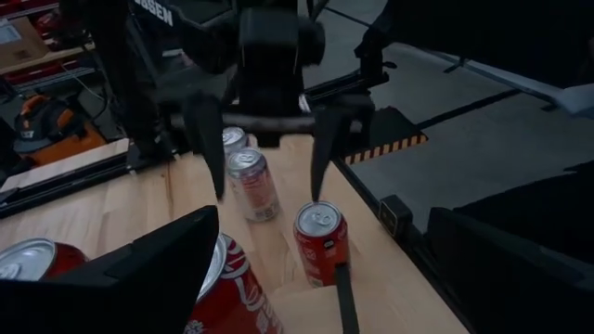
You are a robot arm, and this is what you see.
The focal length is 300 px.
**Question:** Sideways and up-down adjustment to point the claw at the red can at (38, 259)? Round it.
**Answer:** 17 cm to the left, 6 cm down

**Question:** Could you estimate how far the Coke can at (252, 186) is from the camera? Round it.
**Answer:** ~47 cm

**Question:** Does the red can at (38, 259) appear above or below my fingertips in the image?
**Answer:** below

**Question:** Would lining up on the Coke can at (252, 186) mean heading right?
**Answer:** nope

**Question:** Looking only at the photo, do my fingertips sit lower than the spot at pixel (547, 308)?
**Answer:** nope

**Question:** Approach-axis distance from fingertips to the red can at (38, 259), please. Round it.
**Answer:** ~5 cm

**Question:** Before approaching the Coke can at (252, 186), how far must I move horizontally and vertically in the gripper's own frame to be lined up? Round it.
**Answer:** 8 cm to the left, 13 cm down

